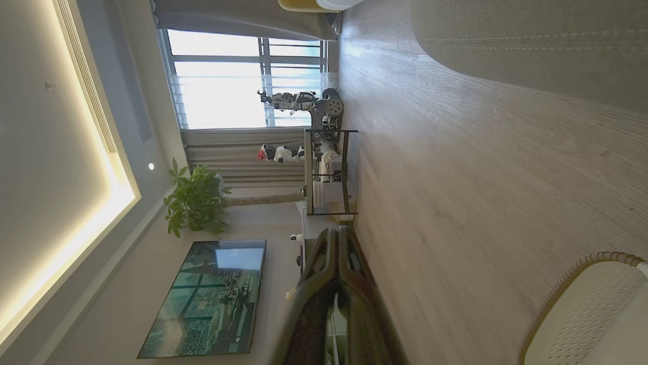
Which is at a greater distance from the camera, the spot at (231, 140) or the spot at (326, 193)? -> spot at (231, 140)
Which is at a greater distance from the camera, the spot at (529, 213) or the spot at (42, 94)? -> spot at (42, 94)
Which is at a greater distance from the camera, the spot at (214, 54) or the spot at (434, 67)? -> spot at (214, 54)
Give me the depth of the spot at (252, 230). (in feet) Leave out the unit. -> 10.5
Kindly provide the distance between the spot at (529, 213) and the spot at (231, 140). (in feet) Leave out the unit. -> 12.3
